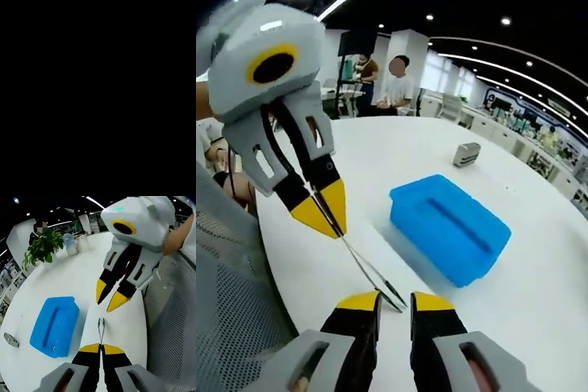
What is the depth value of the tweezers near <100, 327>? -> 20.7 centimetres.
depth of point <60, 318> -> 25.4 centimetres.
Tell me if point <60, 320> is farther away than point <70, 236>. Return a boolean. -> False
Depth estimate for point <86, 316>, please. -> 24.1 centimetres.
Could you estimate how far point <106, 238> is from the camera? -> 81.3 centimetres.
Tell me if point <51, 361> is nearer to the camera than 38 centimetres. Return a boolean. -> True
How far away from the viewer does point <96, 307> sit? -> 25.3 centimetres.
